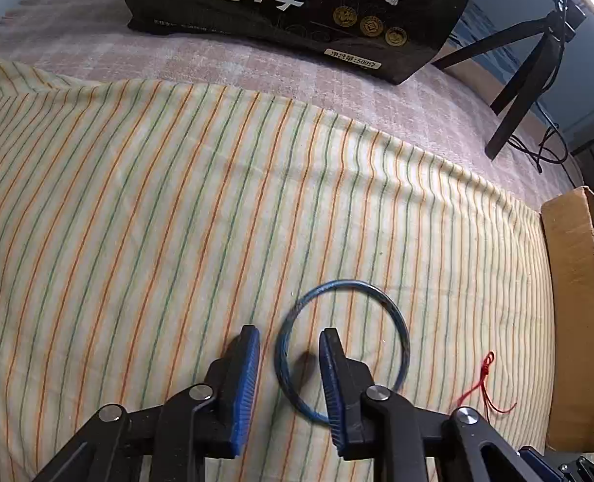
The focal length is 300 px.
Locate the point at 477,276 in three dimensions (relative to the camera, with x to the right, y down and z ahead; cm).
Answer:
(12.1, 2.2, 17.6)

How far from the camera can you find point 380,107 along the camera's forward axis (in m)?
0.20

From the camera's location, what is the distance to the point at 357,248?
149 millimetres

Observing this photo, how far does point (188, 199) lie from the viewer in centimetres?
12.8

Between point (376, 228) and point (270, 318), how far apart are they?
74mm

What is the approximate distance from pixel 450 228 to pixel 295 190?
0.11m

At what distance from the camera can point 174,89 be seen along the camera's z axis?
0.468 ft

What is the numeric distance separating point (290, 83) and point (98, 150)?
124mm

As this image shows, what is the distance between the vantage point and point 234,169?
5.51 inches

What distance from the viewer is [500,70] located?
455 mm

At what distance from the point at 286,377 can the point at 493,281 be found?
160mm

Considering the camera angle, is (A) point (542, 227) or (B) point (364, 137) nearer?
(B) point (364, 137)

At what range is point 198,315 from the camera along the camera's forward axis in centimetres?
11.4

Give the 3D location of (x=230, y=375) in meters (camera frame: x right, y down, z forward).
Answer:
(-0.020, 0.041, 0.084)

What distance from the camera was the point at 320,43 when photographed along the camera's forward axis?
184 mm

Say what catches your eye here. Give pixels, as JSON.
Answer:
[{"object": "blue bangle", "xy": [340, 350]}]

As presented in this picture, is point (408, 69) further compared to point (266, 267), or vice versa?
point (408, 69)

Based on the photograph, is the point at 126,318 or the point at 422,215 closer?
the point at 126,318
